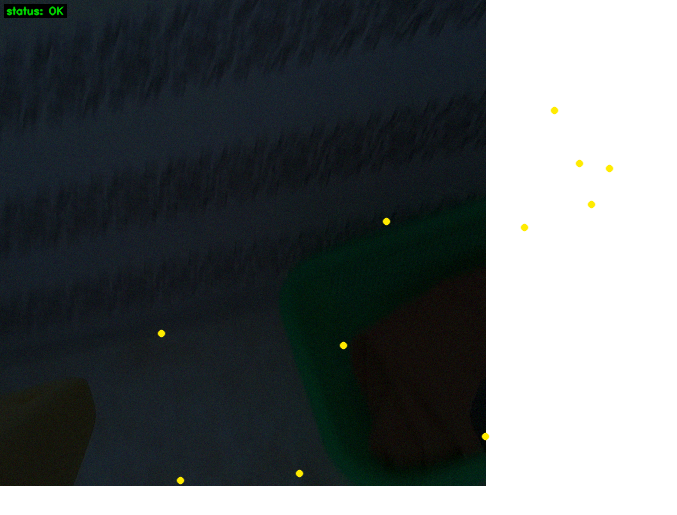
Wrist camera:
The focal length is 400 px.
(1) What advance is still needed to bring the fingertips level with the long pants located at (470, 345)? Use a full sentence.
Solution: The long pants located at (470, 345) lies ahead of the gripper tips, along the gripper axis, by 20.9 cm.
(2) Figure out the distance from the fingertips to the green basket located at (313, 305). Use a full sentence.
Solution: The distance from the fingertips to the green basket located at (313, 305) is 37.2 cm.
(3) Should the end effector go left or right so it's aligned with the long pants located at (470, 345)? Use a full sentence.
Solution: To reach the long pants located at (470, 345), the hand has to go right.
